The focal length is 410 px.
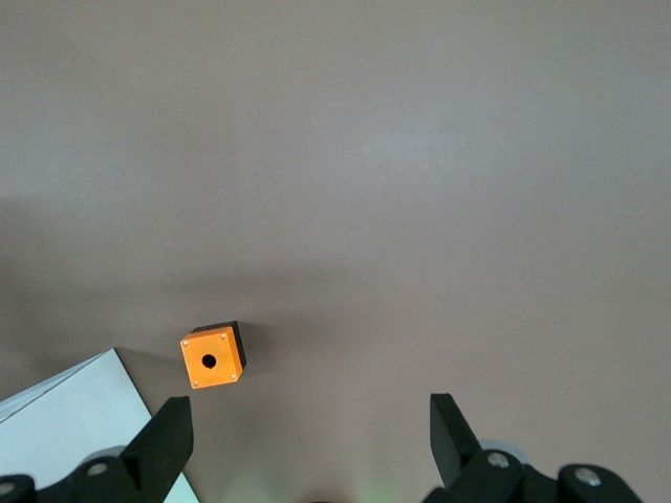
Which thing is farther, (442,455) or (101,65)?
(101,65)

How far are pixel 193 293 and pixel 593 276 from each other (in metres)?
0.638

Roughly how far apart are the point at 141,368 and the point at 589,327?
73.5 centimetres

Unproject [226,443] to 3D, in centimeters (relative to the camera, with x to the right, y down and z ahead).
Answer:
(-18.9, 32.4, 68.4)

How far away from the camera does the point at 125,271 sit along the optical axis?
2.115 feet

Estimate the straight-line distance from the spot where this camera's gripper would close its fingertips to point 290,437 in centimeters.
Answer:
58.0

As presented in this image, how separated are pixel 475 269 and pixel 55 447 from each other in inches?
23.93

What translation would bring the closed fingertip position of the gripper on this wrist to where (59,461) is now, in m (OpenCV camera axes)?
(-0.314, 0.183, 0.304)

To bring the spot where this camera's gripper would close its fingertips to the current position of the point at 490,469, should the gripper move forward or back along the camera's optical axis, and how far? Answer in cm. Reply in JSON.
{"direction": "back", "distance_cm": 6.3}

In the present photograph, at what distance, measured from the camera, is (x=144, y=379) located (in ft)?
2.192

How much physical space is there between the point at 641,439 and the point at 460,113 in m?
0.619

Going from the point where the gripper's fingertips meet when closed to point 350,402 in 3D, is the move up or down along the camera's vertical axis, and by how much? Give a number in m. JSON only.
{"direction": "down", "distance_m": 0.189}

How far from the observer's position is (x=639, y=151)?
610 millimetres

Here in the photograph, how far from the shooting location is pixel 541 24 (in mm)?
587

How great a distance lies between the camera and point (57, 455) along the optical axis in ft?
1.542

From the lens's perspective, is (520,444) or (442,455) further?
(520,444)

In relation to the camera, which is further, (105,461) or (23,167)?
(23,167)

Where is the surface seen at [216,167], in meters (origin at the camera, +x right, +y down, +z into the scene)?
(-0.186, -0.132, 0.621)

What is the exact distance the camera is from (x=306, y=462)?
689 mm

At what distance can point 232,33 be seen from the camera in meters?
0.594

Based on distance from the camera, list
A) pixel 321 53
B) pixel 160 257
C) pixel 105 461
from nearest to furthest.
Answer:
pixel 105 461, pixel 321 53, pixel 160 257

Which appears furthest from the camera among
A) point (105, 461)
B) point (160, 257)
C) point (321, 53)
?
point (160, 257)

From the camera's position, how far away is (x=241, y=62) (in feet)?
1.967

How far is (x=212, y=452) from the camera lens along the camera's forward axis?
27.04 inches

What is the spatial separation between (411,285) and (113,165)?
500mm

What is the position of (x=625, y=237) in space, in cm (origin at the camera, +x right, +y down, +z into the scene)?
(44.9, -2.5, 62.8)

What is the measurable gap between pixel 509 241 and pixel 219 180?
0.459 meters
